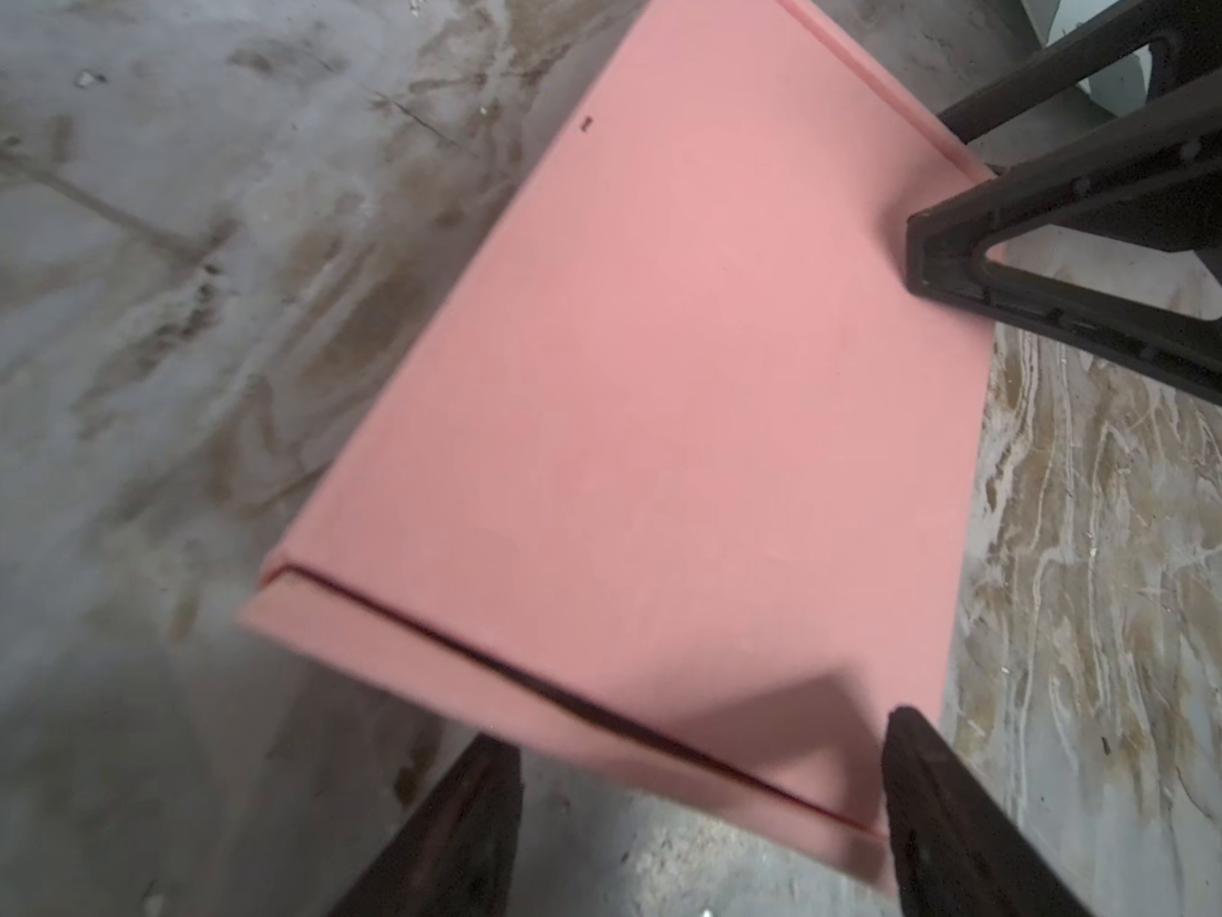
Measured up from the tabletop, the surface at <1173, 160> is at 87 mm.
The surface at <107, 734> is 0 mm above the tabletop.
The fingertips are 33 mm off the tabletop.
